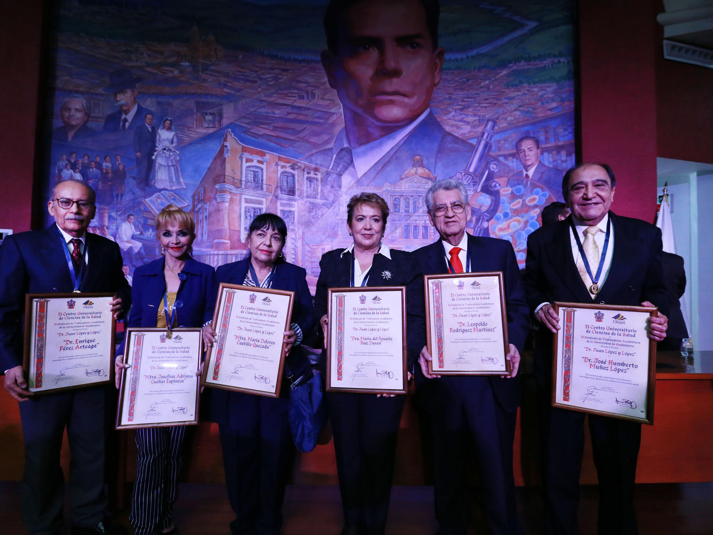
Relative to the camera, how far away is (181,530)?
7.55 feet

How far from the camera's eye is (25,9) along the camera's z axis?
4.74 meters

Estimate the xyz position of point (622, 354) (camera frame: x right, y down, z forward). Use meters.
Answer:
(1.23, 0.40, 1.86)

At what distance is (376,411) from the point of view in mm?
2014

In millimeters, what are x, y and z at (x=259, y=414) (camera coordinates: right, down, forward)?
(-515, 777, 2091)

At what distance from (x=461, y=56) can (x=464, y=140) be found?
1.10m

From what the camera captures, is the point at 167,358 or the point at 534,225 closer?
the point at 167,358

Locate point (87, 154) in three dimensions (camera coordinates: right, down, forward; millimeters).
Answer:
(-3402, -1427, 4935)

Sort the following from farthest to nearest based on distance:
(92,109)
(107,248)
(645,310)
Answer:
1. (92,109)
2. (107,248)
3. (645,310)

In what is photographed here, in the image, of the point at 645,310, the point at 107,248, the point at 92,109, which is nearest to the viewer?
the point at 645,310

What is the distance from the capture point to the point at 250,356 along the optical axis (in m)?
2.00

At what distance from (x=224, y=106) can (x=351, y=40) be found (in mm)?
1867

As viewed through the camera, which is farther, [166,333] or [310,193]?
[310,193]

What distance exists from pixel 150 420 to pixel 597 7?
641 cm

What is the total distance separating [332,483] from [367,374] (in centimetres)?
101

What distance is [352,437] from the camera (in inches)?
79.3

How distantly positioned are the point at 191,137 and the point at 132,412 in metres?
4.05

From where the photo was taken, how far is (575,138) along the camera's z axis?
513cm

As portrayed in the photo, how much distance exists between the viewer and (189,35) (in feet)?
16.8

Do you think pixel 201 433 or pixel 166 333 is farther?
pixel 201 433

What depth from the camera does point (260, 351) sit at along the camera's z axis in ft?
6.59

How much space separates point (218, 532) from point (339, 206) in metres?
3.74

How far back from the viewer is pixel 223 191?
5061 millimetres
